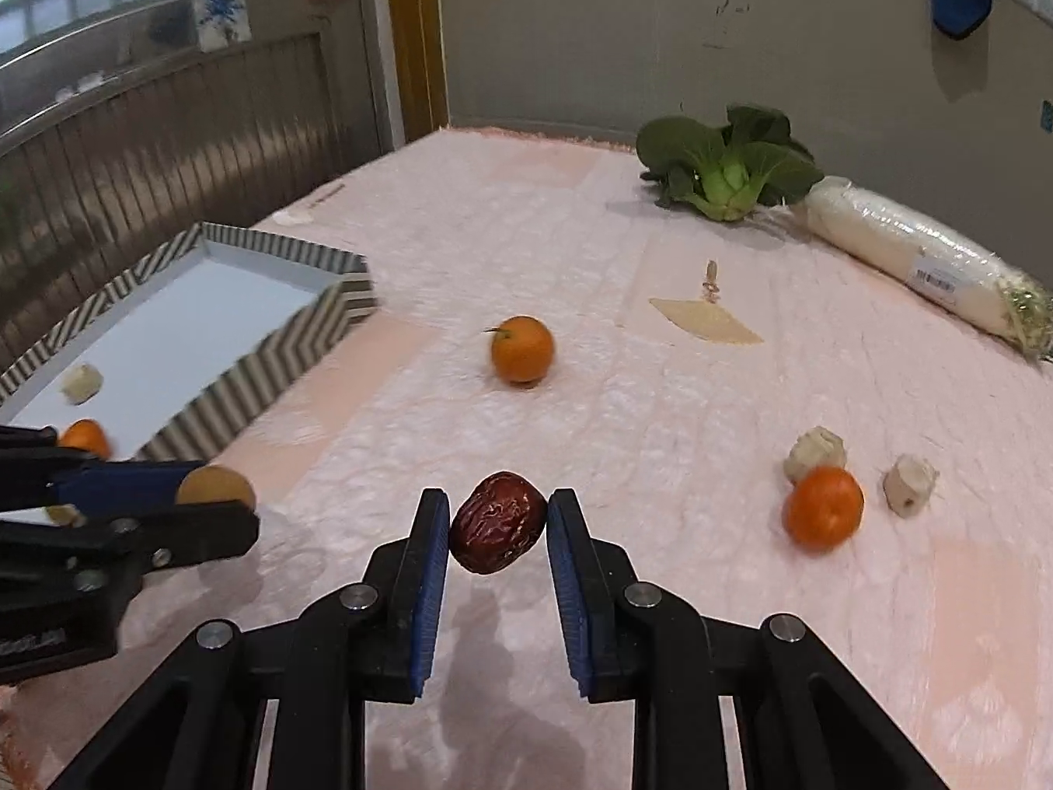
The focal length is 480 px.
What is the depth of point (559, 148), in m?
0.541
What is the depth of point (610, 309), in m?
0.290
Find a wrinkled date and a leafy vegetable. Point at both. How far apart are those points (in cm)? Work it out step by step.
Wrinkled date: pixel (500, 520), depth ~ 11.5 cm
Leafy vegetable: pixel (746, 162), depth ~ 34.3 cm
Offset in the image plane ~ 31.8 cm
Depth offset = 34.3 - 11.5 = 22.8 cm
Straight-line distance = sqrt(offset in the image plane**2 + depth offset**2) = sqrt(31.8**2 + 22.8**2) = 39.1 cm
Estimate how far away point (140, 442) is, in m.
0.223
